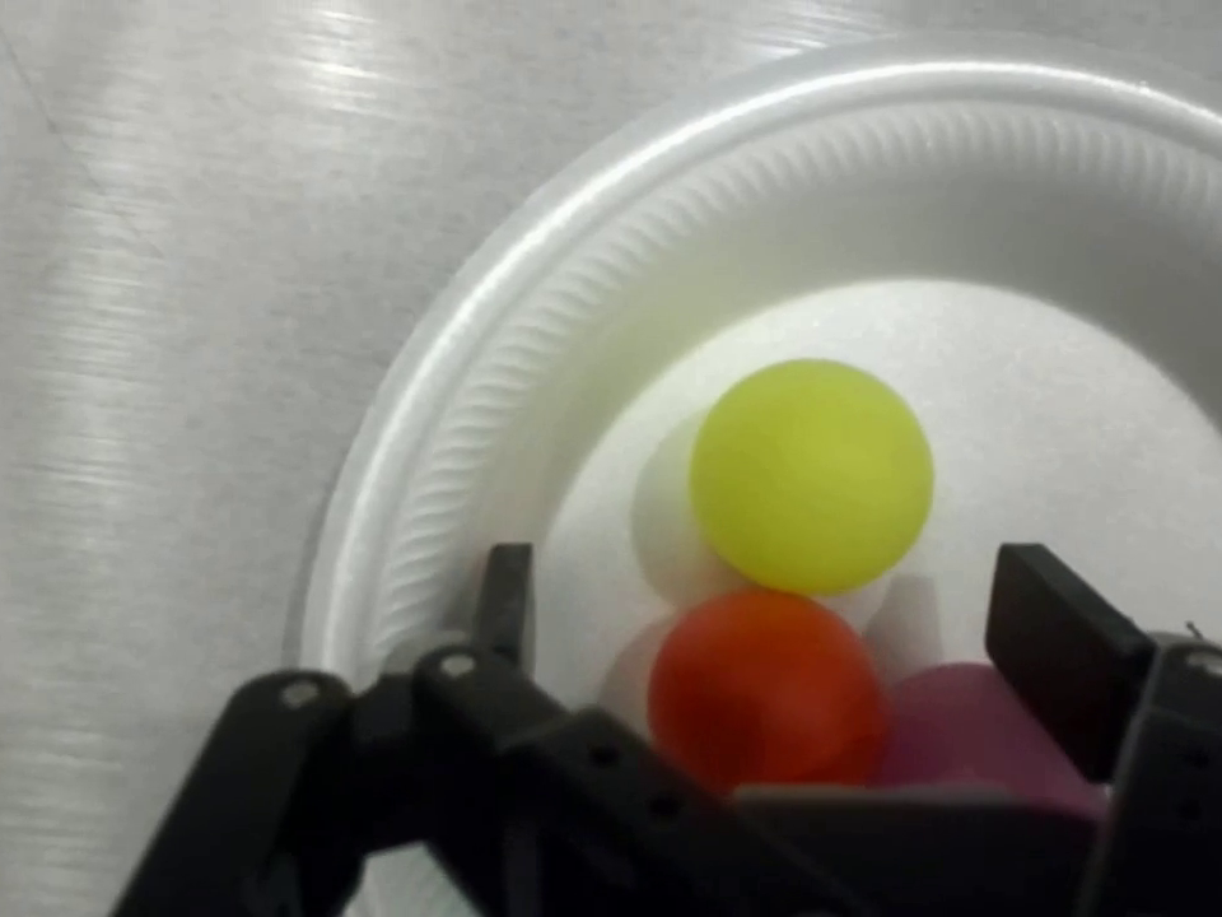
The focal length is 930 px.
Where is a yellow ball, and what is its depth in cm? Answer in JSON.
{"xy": [811, 460], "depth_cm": 14.2}
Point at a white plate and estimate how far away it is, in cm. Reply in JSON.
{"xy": [1010, 227], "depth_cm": 17.1}
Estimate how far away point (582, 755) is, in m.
0.093
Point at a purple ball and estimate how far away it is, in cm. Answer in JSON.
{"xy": [969, 740], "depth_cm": 14.9}
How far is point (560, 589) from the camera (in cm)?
17.5
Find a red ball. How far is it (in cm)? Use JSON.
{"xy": [765, 698], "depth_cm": 14.5}
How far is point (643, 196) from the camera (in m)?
0.156
